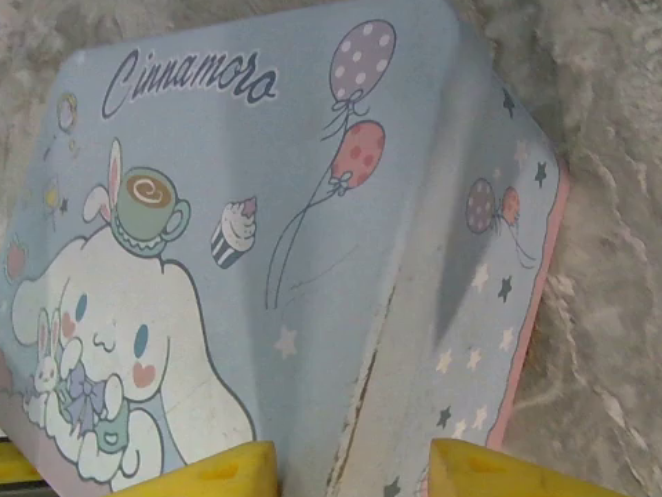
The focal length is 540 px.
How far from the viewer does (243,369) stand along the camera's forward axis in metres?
0.103

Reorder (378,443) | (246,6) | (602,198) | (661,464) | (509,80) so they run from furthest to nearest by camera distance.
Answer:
(246,6) > (509,80) > (602,198) > (661,464) > (378,443)

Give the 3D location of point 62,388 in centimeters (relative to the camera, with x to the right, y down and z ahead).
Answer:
(-7.4, 3.9, 14.9)

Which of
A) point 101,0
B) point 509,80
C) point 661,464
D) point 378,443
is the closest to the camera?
point 378,443

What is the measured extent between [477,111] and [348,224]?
3.1 centimetres

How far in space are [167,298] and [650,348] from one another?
0.379 ft

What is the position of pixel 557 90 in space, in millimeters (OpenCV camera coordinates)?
(67, -47, 157)

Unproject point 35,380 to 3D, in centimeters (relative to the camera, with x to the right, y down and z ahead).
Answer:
(-8.7, 3.9, 16.0)

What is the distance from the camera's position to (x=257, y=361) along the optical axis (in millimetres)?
101

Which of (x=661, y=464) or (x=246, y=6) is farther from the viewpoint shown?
(x=246, y=6)

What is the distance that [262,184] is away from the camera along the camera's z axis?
0.113 meters

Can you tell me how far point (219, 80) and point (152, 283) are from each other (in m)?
0.052

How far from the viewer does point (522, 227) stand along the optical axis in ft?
0.397

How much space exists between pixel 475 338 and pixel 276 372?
0.042 m

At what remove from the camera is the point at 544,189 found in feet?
0.425

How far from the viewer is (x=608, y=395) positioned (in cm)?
12.9

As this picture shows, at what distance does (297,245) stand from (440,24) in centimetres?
4.7

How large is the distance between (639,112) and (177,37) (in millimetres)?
128

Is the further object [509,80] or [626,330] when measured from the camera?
[509,80]

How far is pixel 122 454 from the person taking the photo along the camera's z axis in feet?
0.410

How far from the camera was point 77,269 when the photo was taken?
15.8 centimetres

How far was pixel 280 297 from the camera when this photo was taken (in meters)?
0.101

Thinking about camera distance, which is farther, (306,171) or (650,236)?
(650,236)
